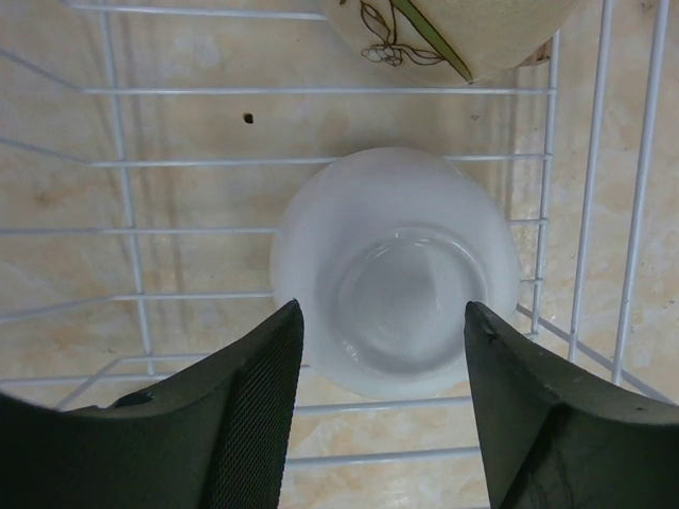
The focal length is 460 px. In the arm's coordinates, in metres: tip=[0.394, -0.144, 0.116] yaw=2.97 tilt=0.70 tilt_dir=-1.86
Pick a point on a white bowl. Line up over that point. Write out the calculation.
White bowl: at (394, 244)
Where the gripper would land: (379, 300)
Error right in the image: about 0.005 m
Error up in the image: about 0.020 m
Image right, in the arm's axes = (cos(yaw), sin(yaw)) = (cos(2.97), sin(2.97)) = (-0.985, 0.171)
Image up, in the arm's axes = (-sin(yaw), cos(yaw)) = (-0.171, -0.985)
Move = error right * image right + error up * image up = 0.005 * (-0.985, 0.171) + 0.020 * (-0.171, -0.985) = (-0.008, -0.019) m
Target = tip + move = (0.394, -0.144) + (-0.008, -0.019) = (0.386, -0.163) m
Length of the move = sqrt((-0.008)^2 + (-0.019)^2) = 0.021 m
Lined up already (within 0.02 m)? 0.021 >= 0.02, so no
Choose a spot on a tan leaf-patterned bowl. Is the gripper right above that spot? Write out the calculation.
Tan leaf-patterned bowl: at (450, 41)
Where the gripper would land: (379, 300)
Error right in the image: about 0.024 m
Error up in the image: about 0.089 m
Image right, in the arm's axes = (cos(yaw), sin(yaw)) = (cos(2.97), sin(2.97)) = (-0.985, 0.171)
Image up, in the arm's axes = (-sin(yaw), cos(yaw)) = (-0.171, -0.985)
Move = error right * image right + error up * image up = 0.024 * (-0.985, 0.171) + 0.089 * (-0.171, -0.985) = (-0.039, -0.084) m
Target = tip + move = (0.394, -0.144) + (-0.039, -0.084) = (0.355, -0.228) m
Length of the move = sqrt((-0.039)^2 + (-0.084)^2) = 0.093 m
Lined up (within 0.02 m)? 0.093 >= 0.02, so no
